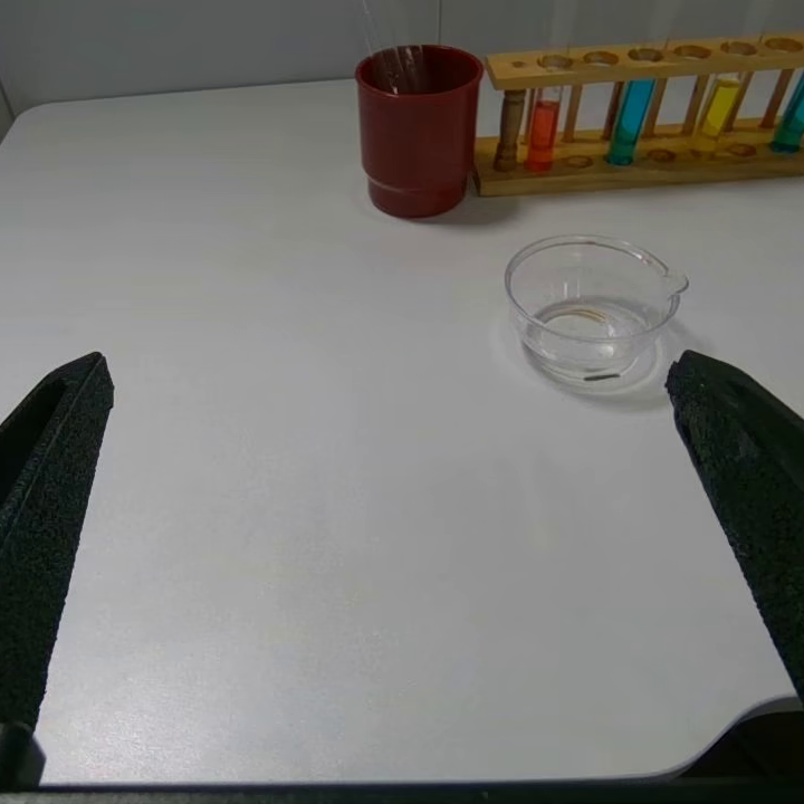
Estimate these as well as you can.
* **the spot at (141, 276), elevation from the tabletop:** 0 mm.
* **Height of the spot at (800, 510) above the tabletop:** 201 mm.
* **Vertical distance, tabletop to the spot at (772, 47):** 74 mm.
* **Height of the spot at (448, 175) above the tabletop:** 28 mm.
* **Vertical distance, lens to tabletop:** 279 mm.
